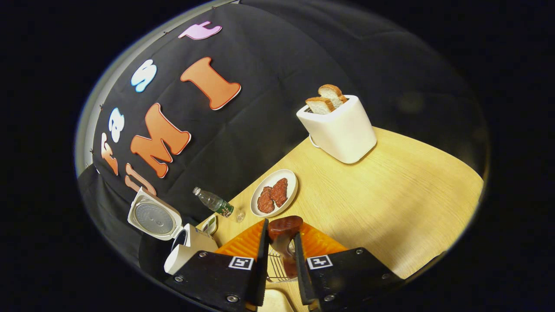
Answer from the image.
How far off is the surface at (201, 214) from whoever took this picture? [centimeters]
It's roughly 74.6 cm from the lens.
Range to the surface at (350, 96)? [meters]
0.249 m.
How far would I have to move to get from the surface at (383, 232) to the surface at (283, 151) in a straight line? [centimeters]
About 57.8 cm apart.
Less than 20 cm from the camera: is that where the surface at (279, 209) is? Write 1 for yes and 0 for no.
0
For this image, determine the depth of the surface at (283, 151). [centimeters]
Approximately 67.6 cm.
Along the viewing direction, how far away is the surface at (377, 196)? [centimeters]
It's 20.7 cm away.
